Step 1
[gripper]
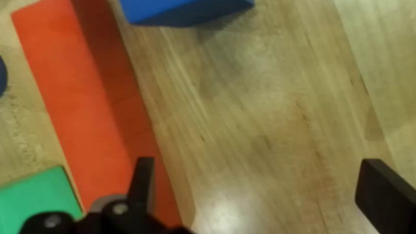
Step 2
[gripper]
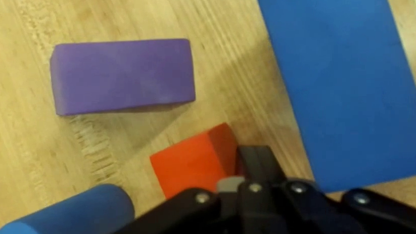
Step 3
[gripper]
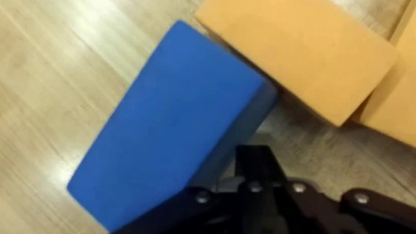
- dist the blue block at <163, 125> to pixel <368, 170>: 4.9 inches
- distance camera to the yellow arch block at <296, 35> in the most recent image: 6.3 inches
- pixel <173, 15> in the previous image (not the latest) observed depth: 8.7 inches
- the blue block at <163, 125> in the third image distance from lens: 4.2 inches
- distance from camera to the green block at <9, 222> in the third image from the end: 8.4 inches
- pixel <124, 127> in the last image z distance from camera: 4.3 inches
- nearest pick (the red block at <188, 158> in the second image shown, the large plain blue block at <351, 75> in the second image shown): The large plain blue block
